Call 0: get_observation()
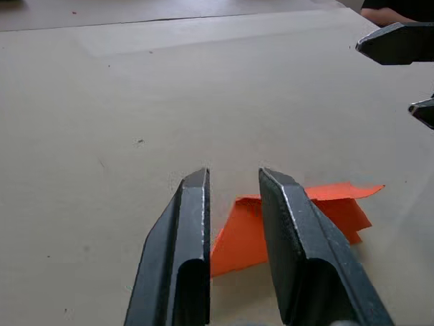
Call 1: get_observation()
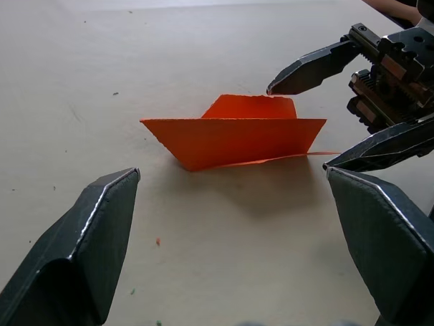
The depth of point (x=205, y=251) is 160 mm.
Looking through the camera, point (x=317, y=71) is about 208 mm away.
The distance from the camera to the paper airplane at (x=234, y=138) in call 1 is 182 mm.
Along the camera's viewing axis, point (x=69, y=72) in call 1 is 208 mm out.
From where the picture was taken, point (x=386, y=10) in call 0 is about 855 mm away.
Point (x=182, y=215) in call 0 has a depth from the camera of 69 mm.
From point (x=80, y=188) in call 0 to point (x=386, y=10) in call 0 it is 1031 mm.
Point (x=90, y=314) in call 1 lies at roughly 66 mm from the camera.
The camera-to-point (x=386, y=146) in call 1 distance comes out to 165 mm.
